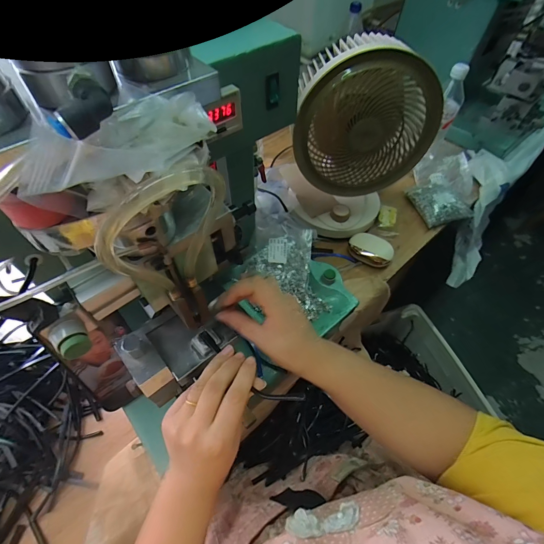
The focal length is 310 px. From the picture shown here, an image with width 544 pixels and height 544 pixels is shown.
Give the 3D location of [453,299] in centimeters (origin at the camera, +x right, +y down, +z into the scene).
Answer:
(81.3, 12.2, 140.4)

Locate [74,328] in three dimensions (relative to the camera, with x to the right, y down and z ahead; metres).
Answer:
(-0.142, 0.041, 0.225)

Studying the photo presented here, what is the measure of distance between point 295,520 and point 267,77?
394mm

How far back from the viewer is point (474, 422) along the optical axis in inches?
12.69

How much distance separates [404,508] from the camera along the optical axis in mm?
255

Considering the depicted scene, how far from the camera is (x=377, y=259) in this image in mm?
607

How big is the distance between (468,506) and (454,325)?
1.308m

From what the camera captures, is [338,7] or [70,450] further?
[338,7]

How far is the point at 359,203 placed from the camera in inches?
26.09

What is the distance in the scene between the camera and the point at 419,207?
0.689 metres

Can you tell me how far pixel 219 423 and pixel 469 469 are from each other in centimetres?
23.3

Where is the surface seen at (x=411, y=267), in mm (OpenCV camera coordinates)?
(628, -19, 1416)

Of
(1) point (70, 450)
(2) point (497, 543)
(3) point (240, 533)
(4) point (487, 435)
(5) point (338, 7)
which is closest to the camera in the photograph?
(2) point (497, 543)

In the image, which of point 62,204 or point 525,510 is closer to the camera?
point 62,204

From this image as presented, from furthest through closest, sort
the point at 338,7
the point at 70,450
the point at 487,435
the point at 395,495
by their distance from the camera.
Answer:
the point at 338,7
the point at 70,450
the point at 487,435
the point at 395,495

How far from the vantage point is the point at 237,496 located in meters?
0.461

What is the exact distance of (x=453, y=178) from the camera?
0.741 m

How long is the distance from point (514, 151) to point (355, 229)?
22.54 inches

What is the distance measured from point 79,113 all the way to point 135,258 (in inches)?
4.63

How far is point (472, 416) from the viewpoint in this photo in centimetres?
32.9

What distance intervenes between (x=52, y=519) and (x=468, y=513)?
46.5 cm

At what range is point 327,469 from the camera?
454mm

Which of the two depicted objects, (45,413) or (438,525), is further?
(45,413)
